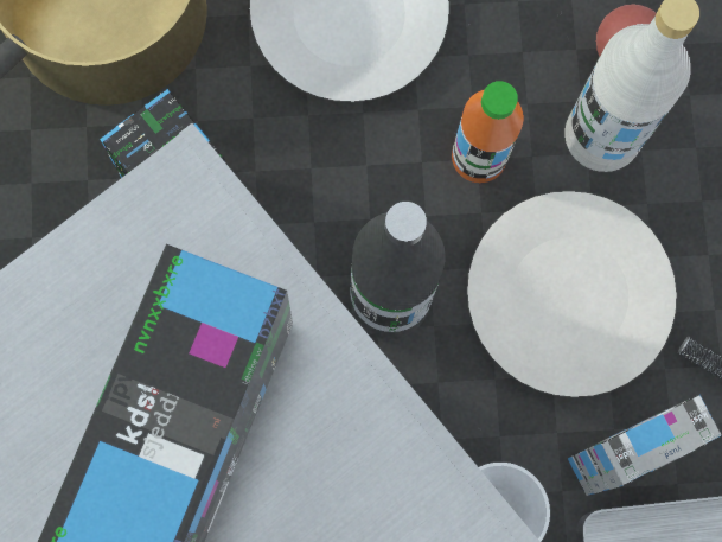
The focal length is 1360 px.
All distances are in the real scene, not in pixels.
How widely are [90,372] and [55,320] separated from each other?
33 mm

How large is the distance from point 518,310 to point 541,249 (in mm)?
63

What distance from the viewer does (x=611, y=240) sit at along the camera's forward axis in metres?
1.295

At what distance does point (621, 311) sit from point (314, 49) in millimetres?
393

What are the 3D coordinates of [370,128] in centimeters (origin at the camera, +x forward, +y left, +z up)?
(132.3, -0.9, 13.9)

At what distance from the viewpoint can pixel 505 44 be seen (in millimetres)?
1344

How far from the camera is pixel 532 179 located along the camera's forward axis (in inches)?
51.79

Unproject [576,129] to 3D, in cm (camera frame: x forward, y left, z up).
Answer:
(127.2, -20.3, 13.2)

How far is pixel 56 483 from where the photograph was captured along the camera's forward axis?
68.6 cm

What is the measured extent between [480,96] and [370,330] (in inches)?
9.51

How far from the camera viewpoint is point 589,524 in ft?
4.080

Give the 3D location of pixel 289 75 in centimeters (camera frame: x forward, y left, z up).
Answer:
(131.3, 6.9, 18.9)

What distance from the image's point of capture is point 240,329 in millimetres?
613

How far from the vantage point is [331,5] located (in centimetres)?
134.5

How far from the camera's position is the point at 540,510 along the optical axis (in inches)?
46.29

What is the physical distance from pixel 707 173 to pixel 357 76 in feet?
1.161

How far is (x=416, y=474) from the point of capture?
69.0cm
